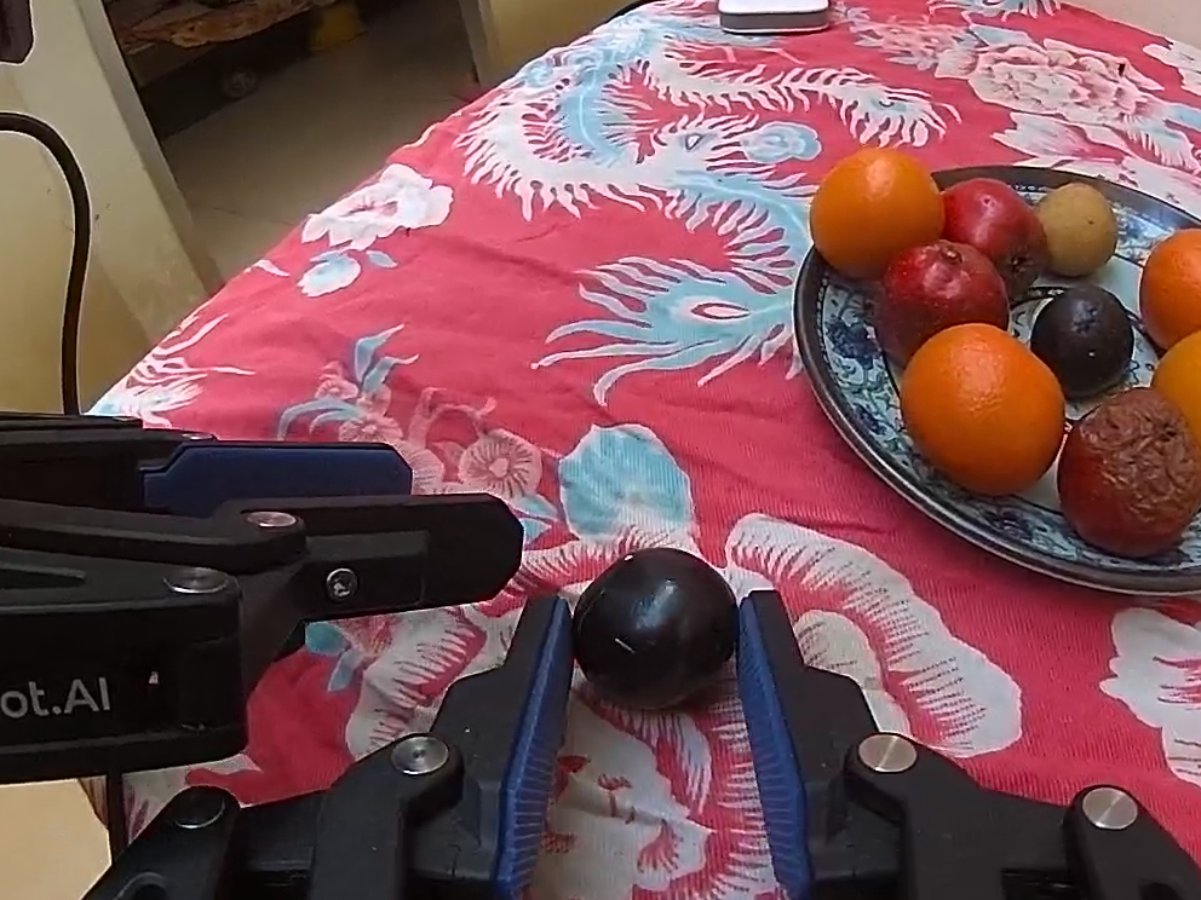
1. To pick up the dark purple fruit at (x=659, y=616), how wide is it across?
I'd say 2.8 cm.
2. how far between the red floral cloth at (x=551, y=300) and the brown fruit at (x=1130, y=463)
Close to 15.7 cm.
